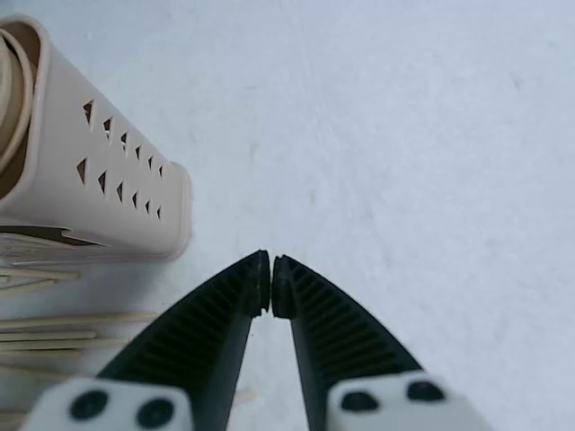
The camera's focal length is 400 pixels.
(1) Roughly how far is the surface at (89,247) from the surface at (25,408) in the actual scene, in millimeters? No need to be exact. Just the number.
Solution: 141
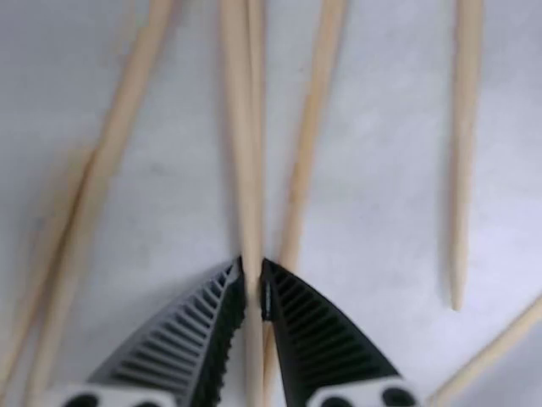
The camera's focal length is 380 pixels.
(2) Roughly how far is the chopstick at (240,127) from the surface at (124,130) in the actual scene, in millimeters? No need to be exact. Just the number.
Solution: 37
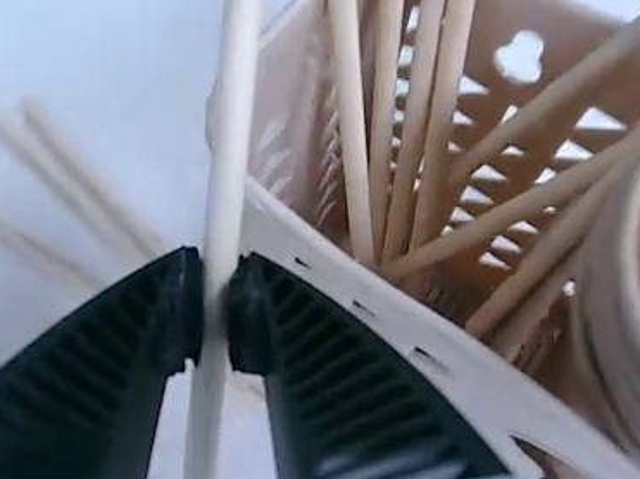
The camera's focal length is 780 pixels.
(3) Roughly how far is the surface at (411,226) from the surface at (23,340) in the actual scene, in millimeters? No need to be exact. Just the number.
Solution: 154
